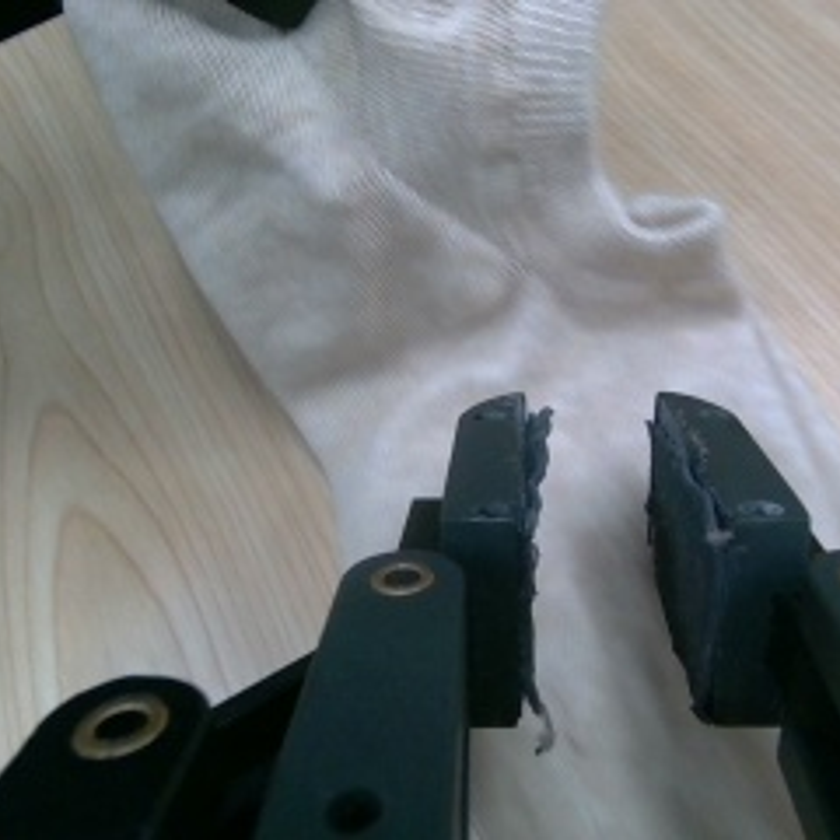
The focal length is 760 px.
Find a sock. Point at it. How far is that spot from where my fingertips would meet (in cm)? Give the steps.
Where the fingertips would meet: pixel (590, 463), depth ≈ 11.2 cm
Sock: pixel (439, 264), depth ≈ 12.1 cm
Forward = object depth − fingertip depth = 12.1 − 11.2 = 0.9 cm
Right of the fingertips ≈ -2.3 cm
Down from the fingertips ≈ -3.1 cm
Straight-line distance = √(forward² + right² + down²) = √(0.9² + (-2.3)² + (-3.1)²) = 4.0 cm
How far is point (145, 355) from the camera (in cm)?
16.8
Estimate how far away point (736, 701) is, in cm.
7.6
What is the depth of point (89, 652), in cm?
13.8
